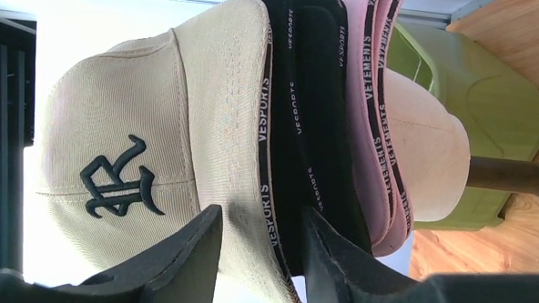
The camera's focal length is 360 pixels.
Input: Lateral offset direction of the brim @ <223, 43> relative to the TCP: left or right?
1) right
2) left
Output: 2)
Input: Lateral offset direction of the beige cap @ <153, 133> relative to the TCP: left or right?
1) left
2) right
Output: 1)
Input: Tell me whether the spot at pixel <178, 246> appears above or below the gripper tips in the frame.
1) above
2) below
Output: 2)
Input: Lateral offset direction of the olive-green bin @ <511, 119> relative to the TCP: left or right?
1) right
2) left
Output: 1)
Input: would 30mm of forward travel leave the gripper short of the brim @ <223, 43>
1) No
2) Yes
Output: 2)
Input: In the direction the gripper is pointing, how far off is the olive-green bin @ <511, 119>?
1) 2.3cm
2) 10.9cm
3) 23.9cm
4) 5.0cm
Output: 3)
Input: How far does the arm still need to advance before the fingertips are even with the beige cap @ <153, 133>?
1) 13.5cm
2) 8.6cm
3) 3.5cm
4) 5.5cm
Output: 4)
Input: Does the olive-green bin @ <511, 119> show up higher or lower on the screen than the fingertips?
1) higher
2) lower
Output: 1)
